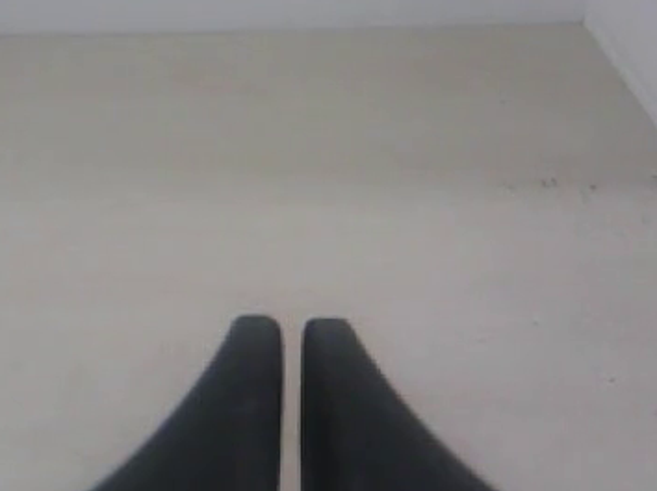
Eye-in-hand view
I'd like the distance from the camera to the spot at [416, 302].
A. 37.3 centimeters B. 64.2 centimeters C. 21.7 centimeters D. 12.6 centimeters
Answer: A.
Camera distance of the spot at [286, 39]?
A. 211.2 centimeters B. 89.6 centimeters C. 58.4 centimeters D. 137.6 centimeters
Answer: C.
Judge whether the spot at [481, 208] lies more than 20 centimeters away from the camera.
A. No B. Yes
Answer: B.
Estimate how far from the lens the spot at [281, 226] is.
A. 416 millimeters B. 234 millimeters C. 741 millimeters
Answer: A.
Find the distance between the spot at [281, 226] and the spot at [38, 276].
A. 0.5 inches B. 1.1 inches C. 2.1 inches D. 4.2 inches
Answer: D.
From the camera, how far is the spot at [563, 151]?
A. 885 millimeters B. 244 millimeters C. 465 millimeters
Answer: C.
